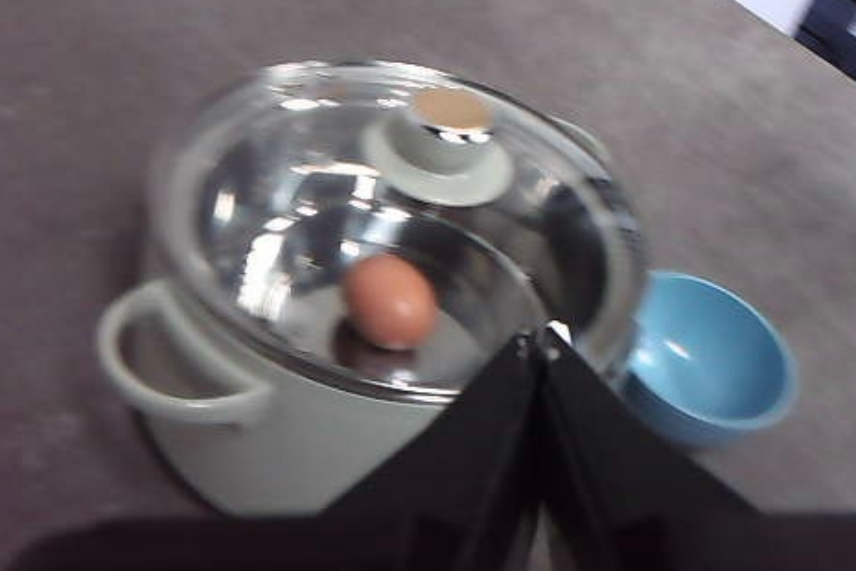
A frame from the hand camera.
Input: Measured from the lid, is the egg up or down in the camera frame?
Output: down
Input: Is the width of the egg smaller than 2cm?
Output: no
